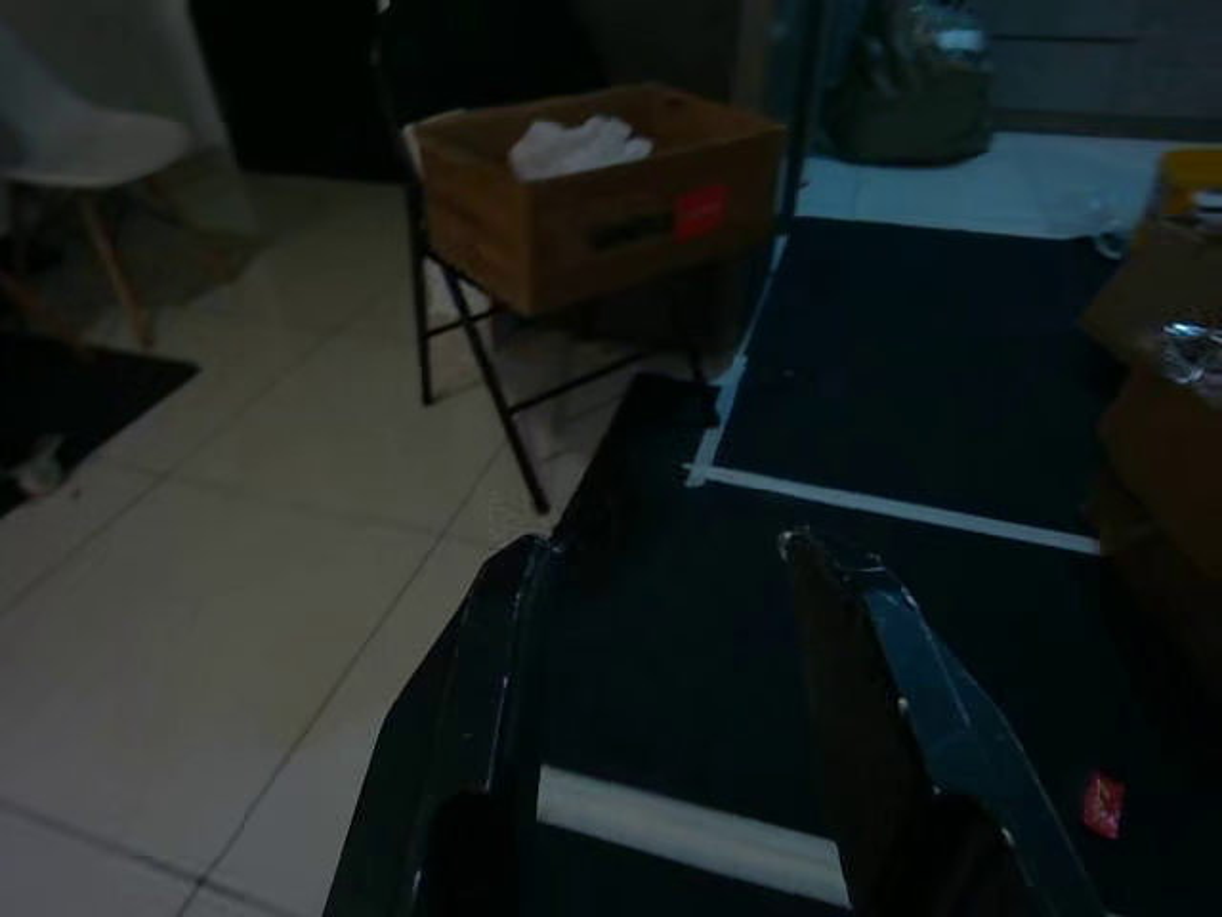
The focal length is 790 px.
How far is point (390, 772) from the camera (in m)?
0.07
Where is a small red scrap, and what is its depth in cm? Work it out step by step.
Position in the image: (1100, 805)
Endpoints: (1103, 774), (1103, 837)
Apparent size = 837 - 774 = 63 px
True size ≈ 6.9 cm
Distance from the camera = focal length × true size / apparent size = 790 × 6.9 / 63 = 86.5 cm
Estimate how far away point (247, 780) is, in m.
0.97
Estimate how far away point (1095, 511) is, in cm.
120.0
